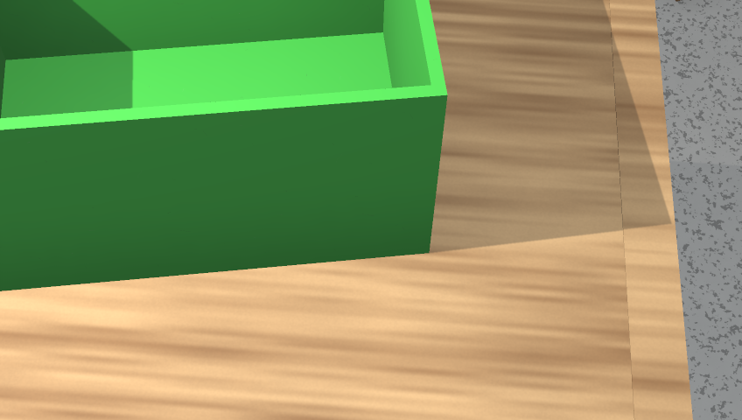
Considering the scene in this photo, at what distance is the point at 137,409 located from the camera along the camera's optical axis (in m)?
0.302

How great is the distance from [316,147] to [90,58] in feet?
0.392

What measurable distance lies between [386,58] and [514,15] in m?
0.050

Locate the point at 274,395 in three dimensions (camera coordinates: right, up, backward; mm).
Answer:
(-26, -50, -305)

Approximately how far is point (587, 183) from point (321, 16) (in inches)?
3.96

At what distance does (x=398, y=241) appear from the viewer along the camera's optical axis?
0.324 m

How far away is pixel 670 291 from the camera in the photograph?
0.325 m

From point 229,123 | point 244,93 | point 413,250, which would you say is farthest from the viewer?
point 244,93

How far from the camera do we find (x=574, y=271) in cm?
32.9

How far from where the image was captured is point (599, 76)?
370 millimetres

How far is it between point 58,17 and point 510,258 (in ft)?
0.521

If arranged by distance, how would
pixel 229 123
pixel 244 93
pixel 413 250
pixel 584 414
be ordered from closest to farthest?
1. pixel 229 123
2. pixel 584 414
3. pixel 413 250
4. pixel 244 93

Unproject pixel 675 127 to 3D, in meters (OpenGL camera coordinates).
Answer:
(0.433, 0.117, -1.603)

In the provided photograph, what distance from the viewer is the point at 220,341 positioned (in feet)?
1.030

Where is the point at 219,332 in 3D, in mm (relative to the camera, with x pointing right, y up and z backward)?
(-42, -34, -316)

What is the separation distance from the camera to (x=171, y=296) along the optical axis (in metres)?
0.322

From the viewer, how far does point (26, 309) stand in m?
0.318

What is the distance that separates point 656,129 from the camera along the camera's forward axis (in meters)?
0.358

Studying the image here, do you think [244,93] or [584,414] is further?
[244,93]

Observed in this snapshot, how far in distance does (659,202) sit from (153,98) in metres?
0.161

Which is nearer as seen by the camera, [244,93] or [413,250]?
[413,250]

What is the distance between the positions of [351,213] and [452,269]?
39mm
